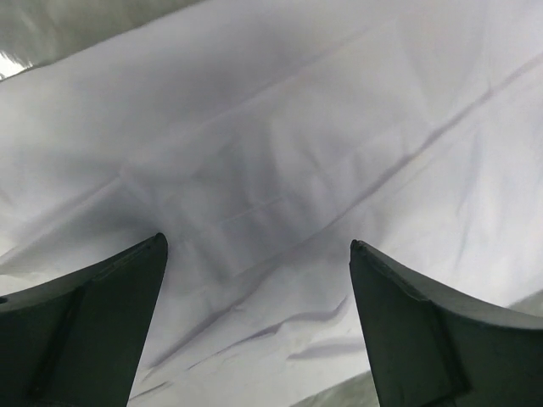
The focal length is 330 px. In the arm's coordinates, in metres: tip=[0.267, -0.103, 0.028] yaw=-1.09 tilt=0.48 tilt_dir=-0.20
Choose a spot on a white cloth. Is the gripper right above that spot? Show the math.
White cloth: at (268, 133)
Spot straight below the gripper: (246, 222)
Offset right in the picture ≈ 0.011 m
Offset up in the picture ≈ 0.045 m
Picture right, in the arm's axes = (cos(yaw), sin(yaw)) = (cos(-1.09), sin(-1.09)) = (0.462, -0.887)
Picture up, in the arm's axes = (-sin(yaw), cos(yaw)) = (0.887, 0.462)
Move = offset right * picture right + offset up * picture up = 0.011 * (0.462, -0.887) + 0.045 * (0.887, 0.462) = (0.045, 0.011) m
New position = tip + move = (0.267, -0.103) + (0.045, 0.011) = (0.312, -0.092) m
Length of the move = sqrt(0.045^2 + 0.011^2) = 0.046 m
Lined up (within 0.02 m)? 0.046 >= 0.02, so no
